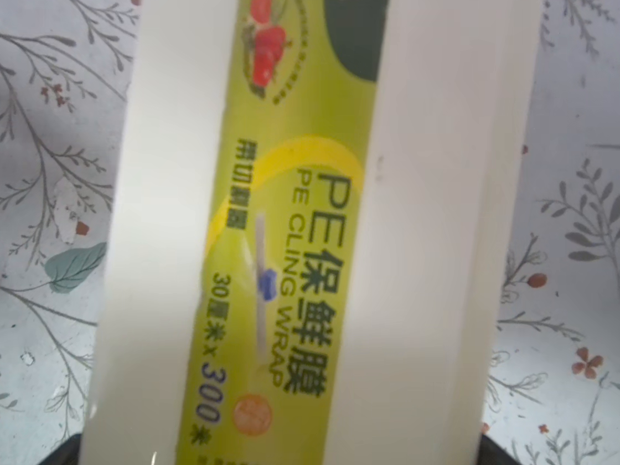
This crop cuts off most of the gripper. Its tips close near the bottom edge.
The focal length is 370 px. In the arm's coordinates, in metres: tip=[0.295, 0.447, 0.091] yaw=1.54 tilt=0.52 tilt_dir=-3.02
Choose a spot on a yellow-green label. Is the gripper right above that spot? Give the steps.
Yellow-green label: at (310, 19)
Going straight down, the gripper lands at: (280, 458)
Offset right in the picture ≈ 0.007 m
Offset up in the picture ≈ 0.091 m
Picture right, in the arm's axes = (cos(yaw), sin(yaw)) = (cos(1.54), sin(1.54)) = (0.031, 1.000)
Picture up, in the arm's axes = (-sin(yaw), cos(yaw)) = (-1.000, 0.031)
Move = offset right × picture right + offset up × picture up = 0.007 × (0.031, 1.000) + 0.091 × (-1.000, 0.031) = (-0.091, 0.010) m
New position = tip + move = (0.295, 0.447) + (-0.091, 0.010) = (0.204, 0.457) m
Distance to move = √((-0.091)² + 0.010²) = 0.092 m
Lined up (within 0.02 m)? 0.092 ≥ 0.02, so no
